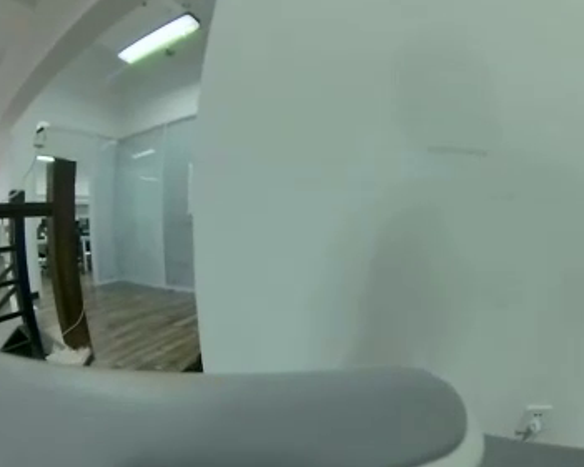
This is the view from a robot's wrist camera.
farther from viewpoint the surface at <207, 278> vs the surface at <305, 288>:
surface at <207, 278>
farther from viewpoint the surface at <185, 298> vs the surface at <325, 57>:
surface at <185, 298>
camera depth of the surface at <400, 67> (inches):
20.8
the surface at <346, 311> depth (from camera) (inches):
22.6
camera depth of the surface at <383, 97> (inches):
21.4
